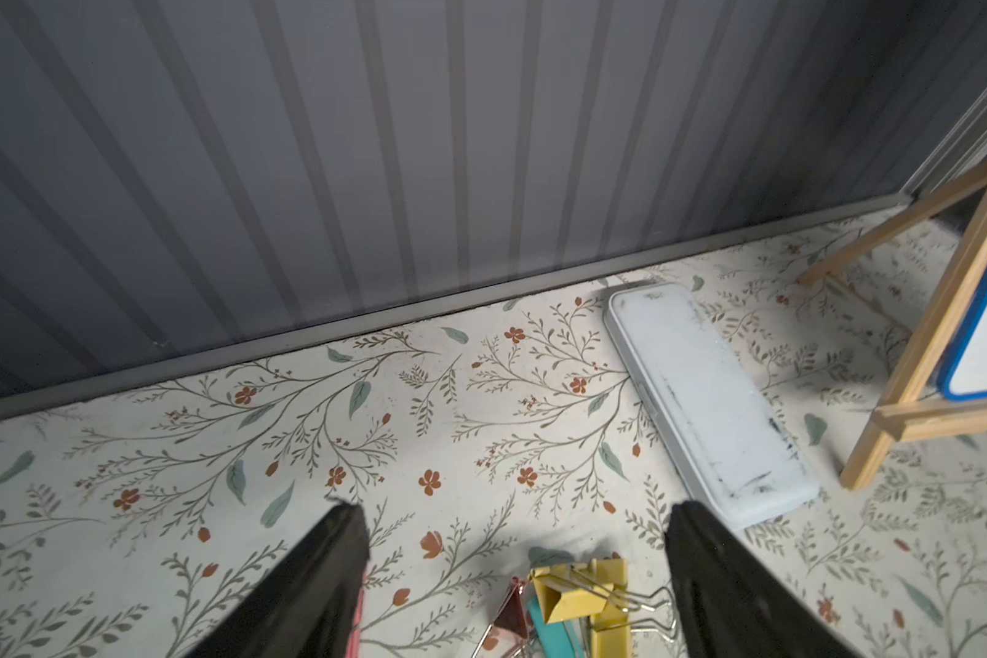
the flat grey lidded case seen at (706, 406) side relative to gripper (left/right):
Right
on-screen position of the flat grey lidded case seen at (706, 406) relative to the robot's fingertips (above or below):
Above
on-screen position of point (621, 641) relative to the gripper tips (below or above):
Below
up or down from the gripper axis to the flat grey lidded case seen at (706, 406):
Down
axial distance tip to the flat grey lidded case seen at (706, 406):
19.3 cm
